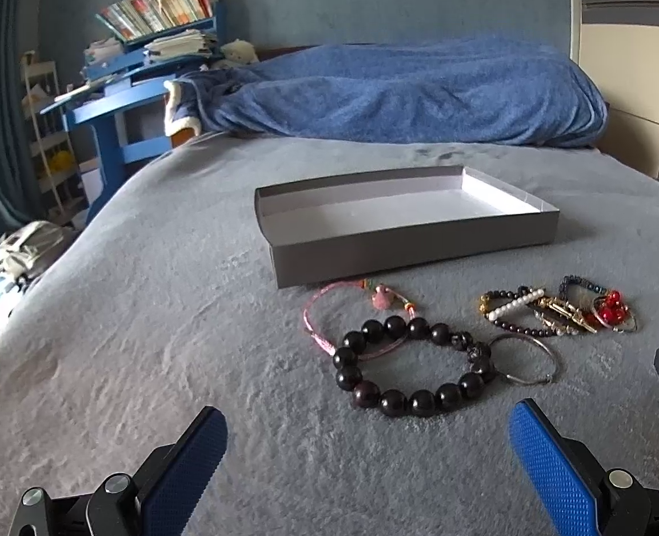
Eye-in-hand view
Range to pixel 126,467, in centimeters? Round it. Close to 14 centimeters.
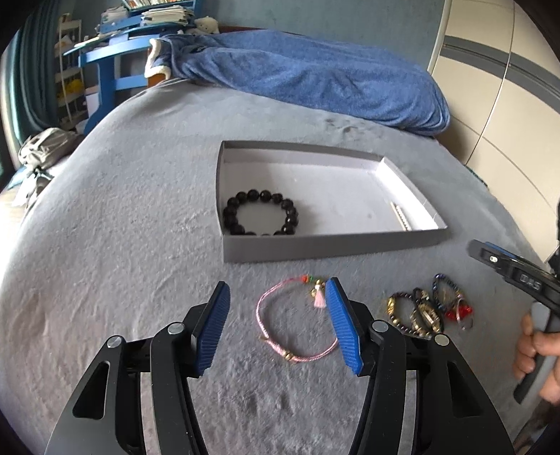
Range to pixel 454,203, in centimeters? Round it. Close to 39 centimeters.
